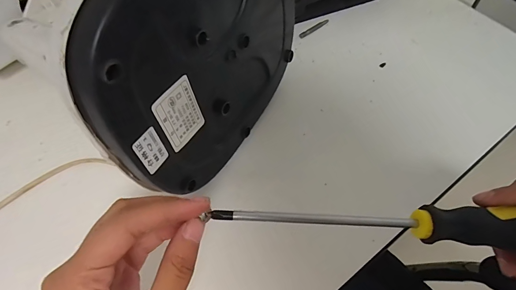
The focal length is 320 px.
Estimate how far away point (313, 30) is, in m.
0.416
